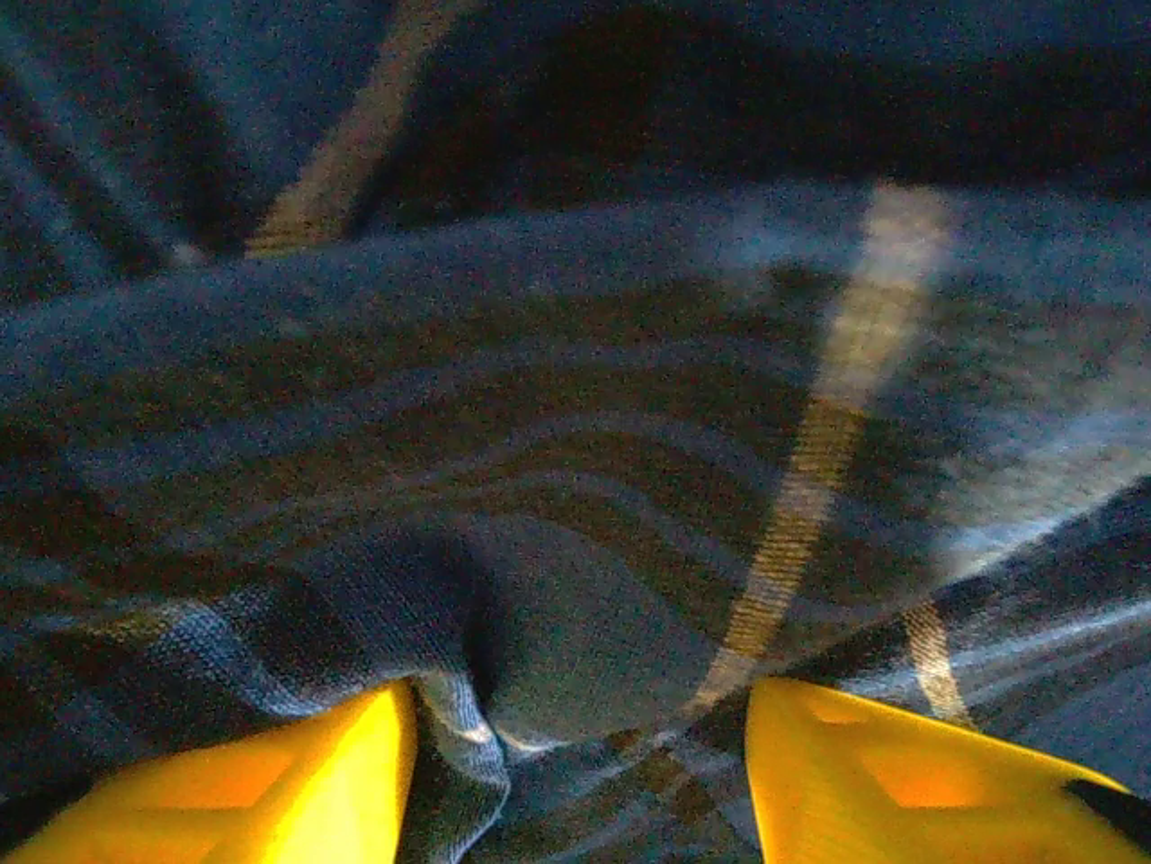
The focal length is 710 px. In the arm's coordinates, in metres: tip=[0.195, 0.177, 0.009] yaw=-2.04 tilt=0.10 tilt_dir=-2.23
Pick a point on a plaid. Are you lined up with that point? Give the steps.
Plaid: pixel (581, 472)
Spot straight below the gripper: (579, 711)
Error right in the picture ≈ 0.000 m
Error up in the picture ≈ 0.037 m
Picture right, in the arm's axes = (cos(yaw), sin(yaw)) = (cos(-2.04), sin(-2.04)) = (-0.452, -0.892)
Picture up, in the arm's axes = (-sin(yaw), cos(yaw)) = (0.892, -0.452)
Move = error right * picture right + error up * picture up = 0.000 * (-0.452, -0.892) + 0.037 * (0.892, -0.452) = (0.033, -0.017) m
New position = tip + move = (0.195, 0.177) + (0.033, -0.017) = (0.228, 0.160) m
Distance to move = sqrt(0.033^2 + (-0.017)^2) = 0.037 m
Lined up (within 0.02 m)? 0.037 >= 0.02, so no
